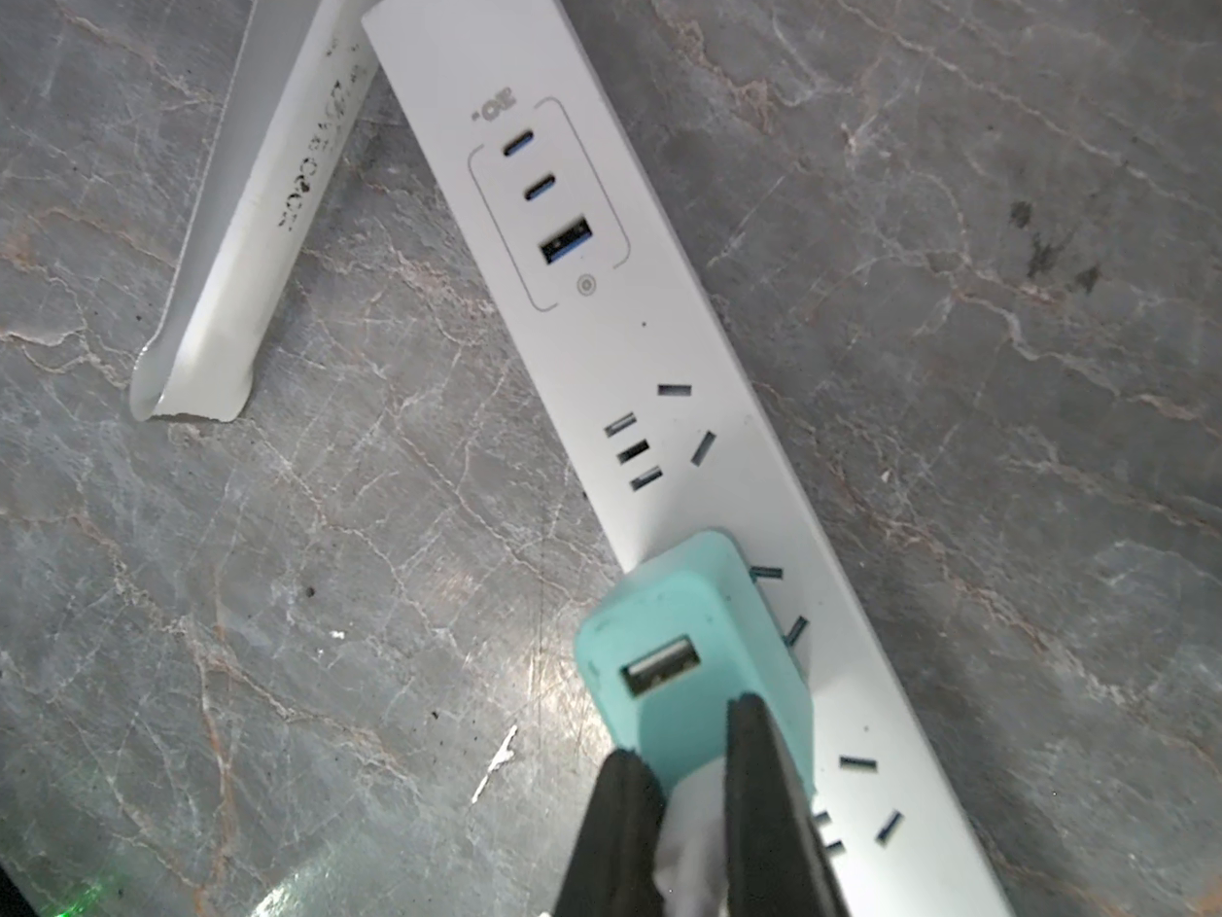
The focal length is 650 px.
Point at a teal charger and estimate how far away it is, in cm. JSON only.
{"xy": [678, 643], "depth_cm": 9.5}
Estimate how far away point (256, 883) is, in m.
0.18
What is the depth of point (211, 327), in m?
0.17
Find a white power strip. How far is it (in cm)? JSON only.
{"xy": [671, 444], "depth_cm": 13.7}
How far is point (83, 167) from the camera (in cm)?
19.3
